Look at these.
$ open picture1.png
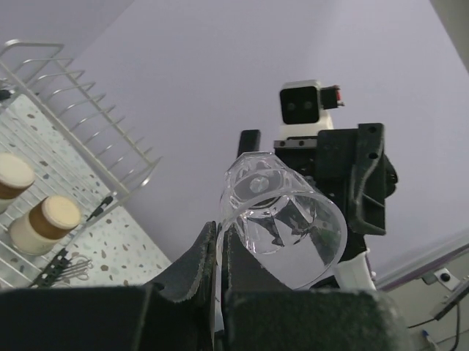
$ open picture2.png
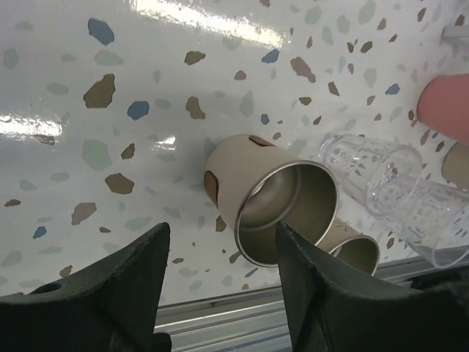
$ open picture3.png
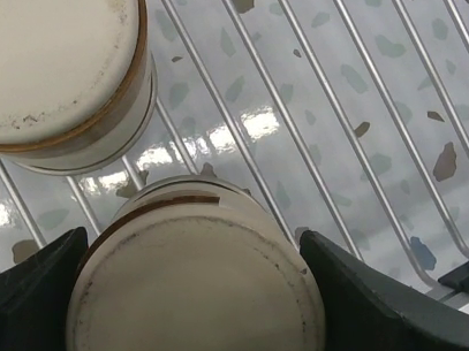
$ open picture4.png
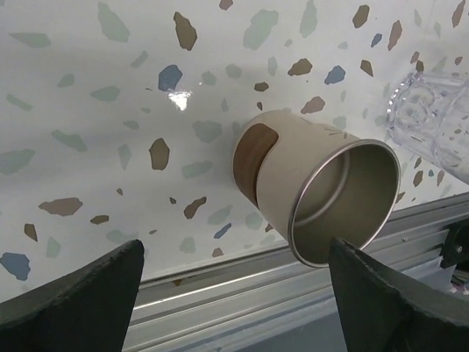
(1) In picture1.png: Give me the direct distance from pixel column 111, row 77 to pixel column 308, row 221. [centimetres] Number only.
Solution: 78.8
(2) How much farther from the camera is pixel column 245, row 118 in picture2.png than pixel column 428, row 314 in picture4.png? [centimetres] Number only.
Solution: 16.9
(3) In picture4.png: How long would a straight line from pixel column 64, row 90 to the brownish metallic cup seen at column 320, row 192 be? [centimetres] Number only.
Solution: 16.7
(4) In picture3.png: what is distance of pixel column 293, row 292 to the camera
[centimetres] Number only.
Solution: 10.6
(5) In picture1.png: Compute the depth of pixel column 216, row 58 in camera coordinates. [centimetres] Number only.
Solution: 73.5
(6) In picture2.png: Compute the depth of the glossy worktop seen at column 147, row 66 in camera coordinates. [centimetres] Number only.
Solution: 19.1
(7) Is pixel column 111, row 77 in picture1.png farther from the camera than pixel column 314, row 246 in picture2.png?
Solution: Yes
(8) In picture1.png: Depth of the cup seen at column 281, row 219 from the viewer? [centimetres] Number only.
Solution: 16.6
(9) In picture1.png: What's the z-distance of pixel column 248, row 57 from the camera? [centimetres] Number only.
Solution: 72.4
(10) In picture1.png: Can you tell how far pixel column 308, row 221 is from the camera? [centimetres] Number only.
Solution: 16.0
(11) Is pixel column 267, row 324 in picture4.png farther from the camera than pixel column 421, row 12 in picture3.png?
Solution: Yes
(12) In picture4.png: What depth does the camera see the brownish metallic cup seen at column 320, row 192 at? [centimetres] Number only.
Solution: 23.9
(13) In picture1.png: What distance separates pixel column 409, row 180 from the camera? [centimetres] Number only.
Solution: 74.8
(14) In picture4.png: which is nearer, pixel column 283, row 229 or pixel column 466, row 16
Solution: pixel column 283, row 229
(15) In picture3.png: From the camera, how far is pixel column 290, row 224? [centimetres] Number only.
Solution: 24.7
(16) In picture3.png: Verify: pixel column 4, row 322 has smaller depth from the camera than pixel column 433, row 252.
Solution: Yes
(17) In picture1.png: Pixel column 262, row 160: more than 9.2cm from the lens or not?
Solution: Yes
